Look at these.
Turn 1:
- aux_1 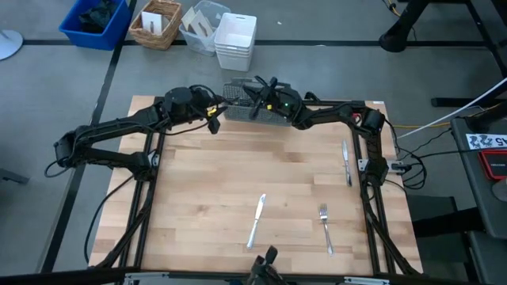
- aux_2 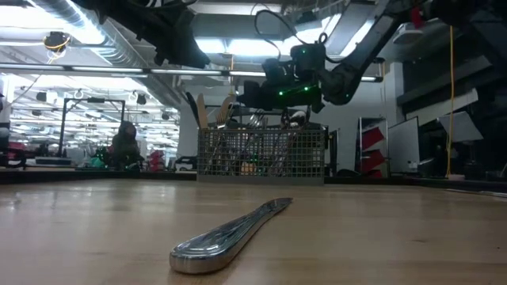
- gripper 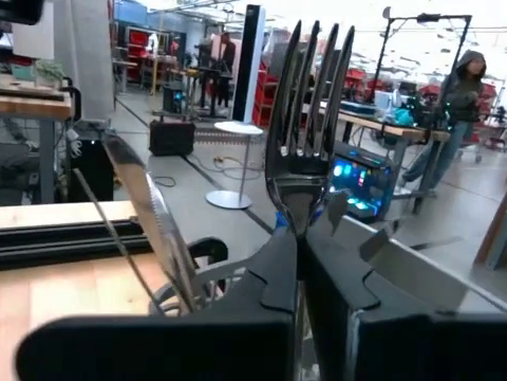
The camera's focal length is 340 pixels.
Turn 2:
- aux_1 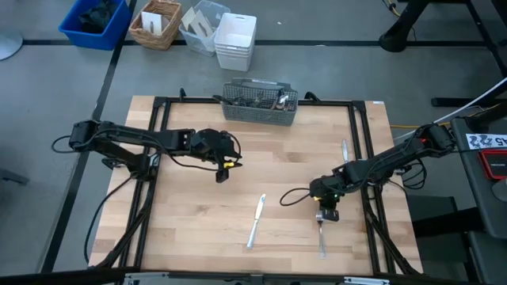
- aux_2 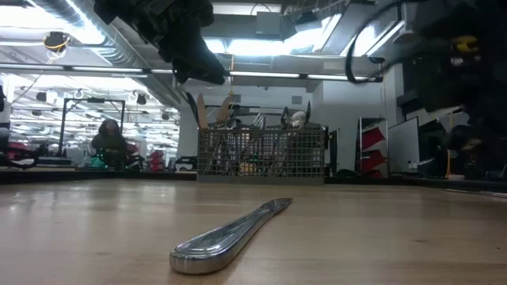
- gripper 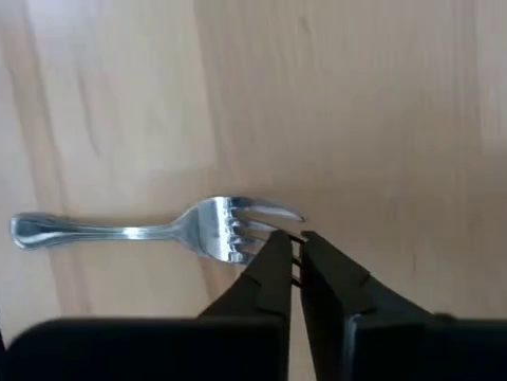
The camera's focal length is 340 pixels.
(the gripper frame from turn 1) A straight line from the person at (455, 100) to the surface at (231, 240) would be 2.44 m long.
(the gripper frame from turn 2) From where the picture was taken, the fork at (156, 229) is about 0.16 m away.
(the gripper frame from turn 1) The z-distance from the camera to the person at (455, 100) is 3.08 m.
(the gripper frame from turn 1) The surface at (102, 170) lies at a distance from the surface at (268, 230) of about 1.21 m.
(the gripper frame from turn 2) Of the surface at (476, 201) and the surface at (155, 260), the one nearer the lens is the surface at (476, 201).
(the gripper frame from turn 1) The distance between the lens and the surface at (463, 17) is 3.07 m.
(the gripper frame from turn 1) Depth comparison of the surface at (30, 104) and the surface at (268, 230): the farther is the surface at (268, 230).
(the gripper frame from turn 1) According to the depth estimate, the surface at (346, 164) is 3.05 m from the camera.
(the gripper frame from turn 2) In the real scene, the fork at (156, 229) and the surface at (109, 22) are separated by 0.09 m, point to point.
